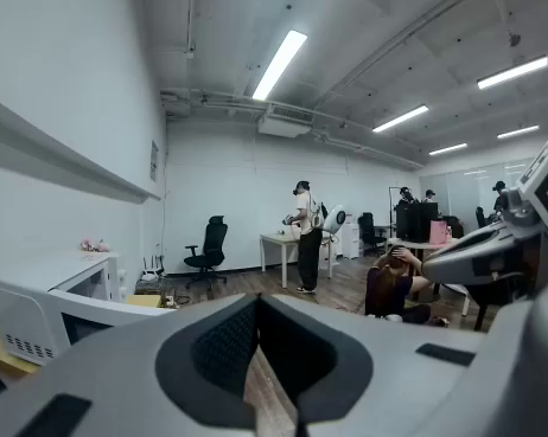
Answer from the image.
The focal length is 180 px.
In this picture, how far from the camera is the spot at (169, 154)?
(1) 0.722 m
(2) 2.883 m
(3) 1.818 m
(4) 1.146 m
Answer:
(2) 2.883 m
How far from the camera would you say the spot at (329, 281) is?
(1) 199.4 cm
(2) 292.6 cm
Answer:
(2) 292.6 cm
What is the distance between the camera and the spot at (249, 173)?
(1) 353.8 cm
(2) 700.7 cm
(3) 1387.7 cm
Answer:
(1) 353.8 cm
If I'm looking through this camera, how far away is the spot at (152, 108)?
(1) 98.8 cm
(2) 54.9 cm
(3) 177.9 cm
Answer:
(3) 177.9 cm
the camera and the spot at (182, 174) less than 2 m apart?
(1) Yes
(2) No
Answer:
(2) No
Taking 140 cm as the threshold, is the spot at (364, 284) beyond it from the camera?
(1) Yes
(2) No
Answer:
(1) Yes
